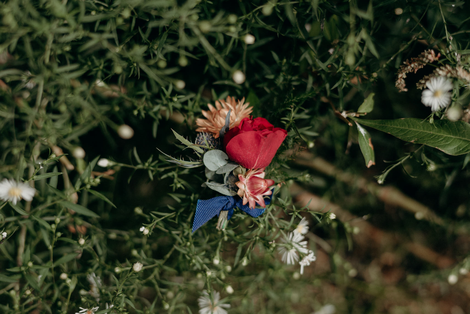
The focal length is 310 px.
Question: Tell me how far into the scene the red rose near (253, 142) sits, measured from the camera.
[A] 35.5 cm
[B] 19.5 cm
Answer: B

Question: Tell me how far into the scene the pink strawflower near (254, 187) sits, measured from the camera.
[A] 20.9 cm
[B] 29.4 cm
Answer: A

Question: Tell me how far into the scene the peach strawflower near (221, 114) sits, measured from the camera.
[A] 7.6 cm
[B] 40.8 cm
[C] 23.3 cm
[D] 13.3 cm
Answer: C

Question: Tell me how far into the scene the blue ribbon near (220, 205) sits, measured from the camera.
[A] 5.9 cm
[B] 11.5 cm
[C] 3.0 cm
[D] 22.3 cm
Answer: D

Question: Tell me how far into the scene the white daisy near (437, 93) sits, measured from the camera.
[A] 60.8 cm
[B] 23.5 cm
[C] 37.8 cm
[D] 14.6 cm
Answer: B

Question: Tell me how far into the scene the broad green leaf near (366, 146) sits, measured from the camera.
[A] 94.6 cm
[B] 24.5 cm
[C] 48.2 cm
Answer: B

